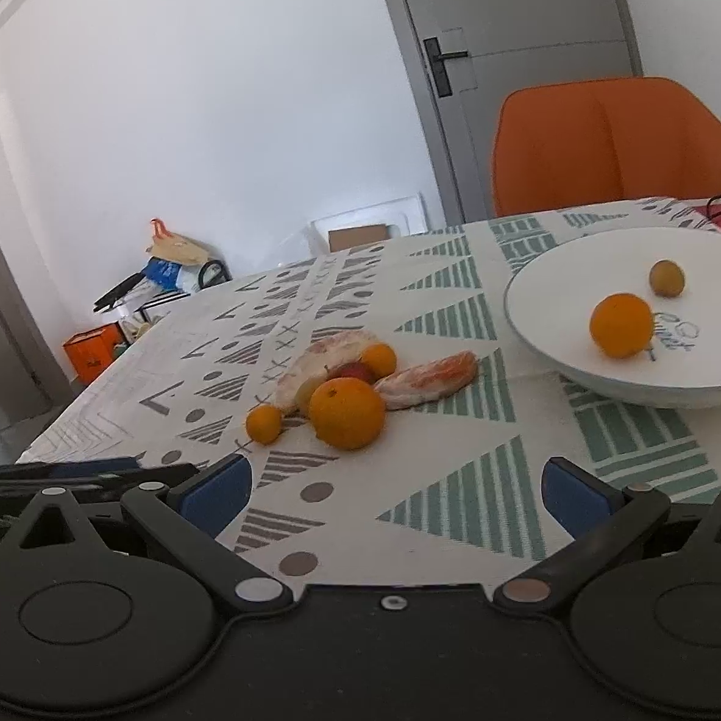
Prompt: If x runs from the photo's left edge rightward, is the orange at (345, 405)'s x minus the small brownish-green fruit at (667, 278)'s x positive?
Response: No

Prompt: If the photo were read like a map with north at the top, which of the orange at (345, 405) or the small brownish-green fruit at (667, 278) would be further south?
Response: The orange

Prompt: If the small brownish-green fruit at (667, 278) got shoved toward the orange at (345, 405), would it move to the right from the camera's view?
Response: No

